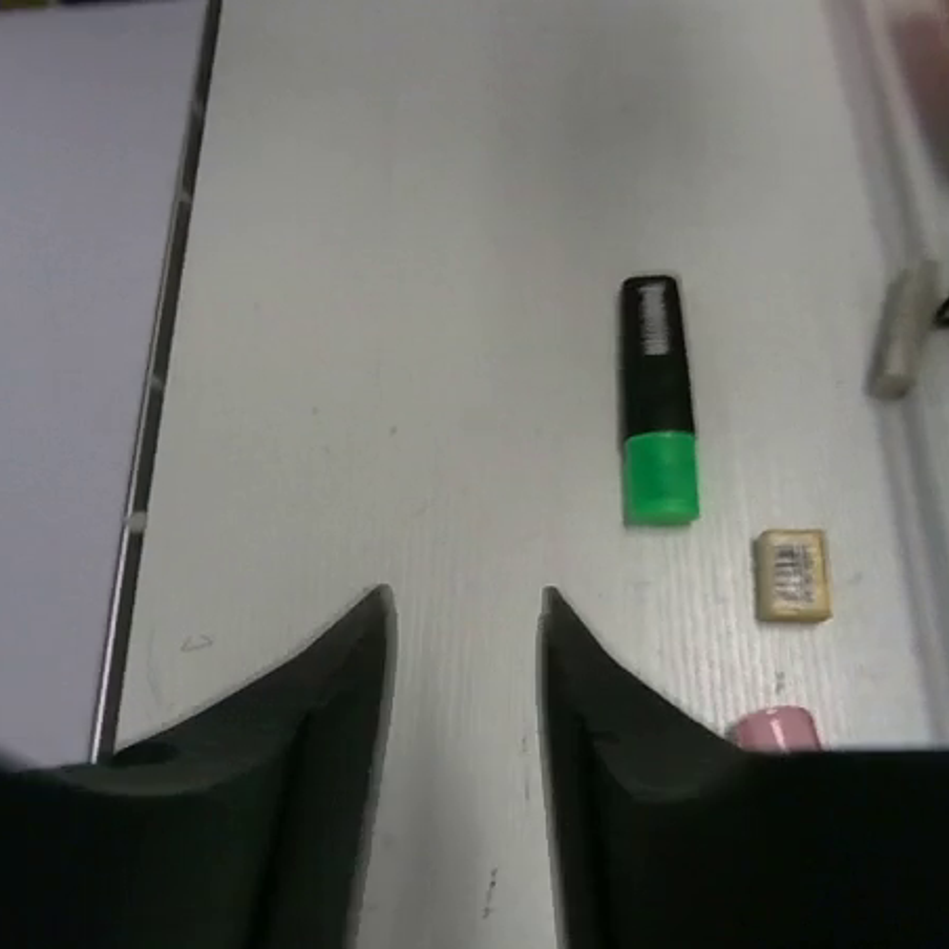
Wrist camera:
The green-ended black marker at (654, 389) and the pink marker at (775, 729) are 5.2 in apart.
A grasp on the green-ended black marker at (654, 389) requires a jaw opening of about 1.0 in.
